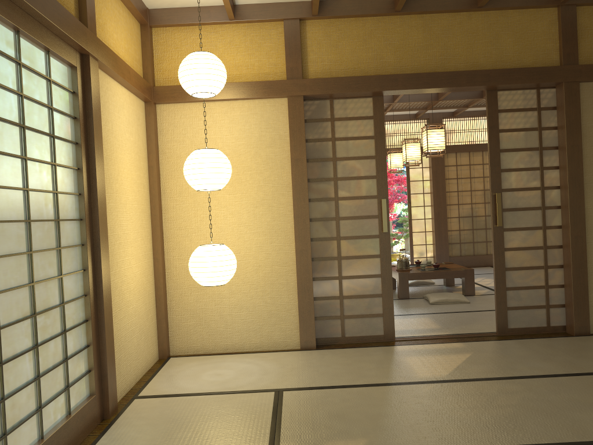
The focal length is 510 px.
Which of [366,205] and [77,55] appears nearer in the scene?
[77,55]

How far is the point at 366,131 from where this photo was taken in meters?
4.67

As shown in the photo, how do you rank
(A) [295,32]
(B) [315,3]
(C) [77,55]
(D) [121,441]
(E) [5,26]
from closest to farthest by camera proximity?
(E) [5,26]
(D) [121,441]
(C) [77,55]
(B) [315,3]
(A) [295,32]

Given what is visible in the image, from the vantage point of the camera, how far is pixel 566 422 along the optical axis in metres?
2.75

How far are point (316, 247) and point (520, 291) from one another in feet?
6.26

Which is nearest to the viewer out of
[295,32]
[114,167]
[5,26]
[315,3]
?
[5,26]

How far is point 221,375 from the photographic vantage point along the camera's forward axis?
387cm

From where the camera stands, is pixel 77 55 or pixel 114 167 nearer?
pixel 77 55

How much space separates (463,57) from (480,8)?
429mm

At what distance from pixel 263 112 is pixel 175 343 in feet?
7.20

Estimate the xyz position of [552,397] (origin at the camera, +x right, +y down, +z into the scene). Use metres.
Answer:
(1.55, 1.06, 3.11)

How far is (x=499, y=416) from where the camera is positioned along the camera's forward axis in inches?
113

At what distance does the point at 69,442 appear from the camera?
2.68 m

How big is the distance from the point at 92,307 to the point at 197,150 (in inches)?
53.2

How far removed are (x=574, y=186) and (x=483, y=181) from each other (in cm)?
554

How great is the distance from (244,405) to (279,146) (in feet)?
7.37

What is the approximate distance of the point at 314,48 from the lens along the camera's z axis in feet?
14.9

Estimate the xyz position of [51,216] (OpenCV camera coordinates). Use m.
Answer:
(-1.28, -0.03, 2.69)

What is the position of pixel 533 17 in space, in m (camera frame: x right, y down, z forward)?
(2.09, -1.81, 4.53)

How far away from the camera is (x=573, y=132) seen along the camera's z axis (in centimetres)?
450

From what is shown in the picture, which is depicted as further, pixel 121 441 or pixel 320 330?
pixel 320 330

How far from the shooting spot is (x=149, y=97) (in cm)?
435

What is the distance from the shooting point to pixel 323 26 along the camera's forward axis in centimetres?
453
